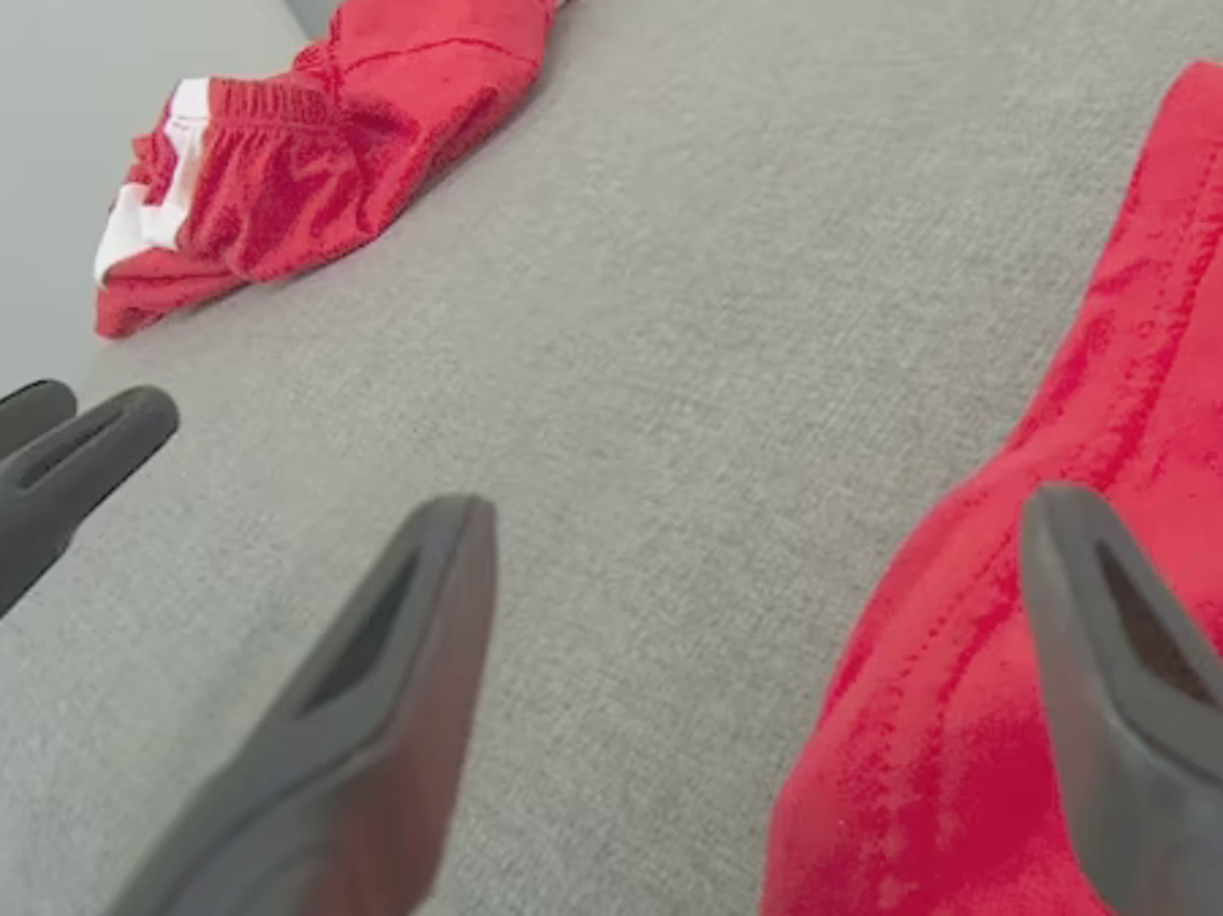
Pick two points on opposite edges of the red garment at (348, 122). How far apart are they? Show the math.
True size ~ 18.8 cm
Endpoints: (96, 260), (559, 7)
Apparent size = sqrt((559 - 96)**2 + (260 - 7)**2) = 528 px
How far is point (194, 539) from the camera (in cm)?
35.7
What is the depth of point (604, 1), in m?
0.524
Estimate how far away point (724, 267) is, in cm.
31.8
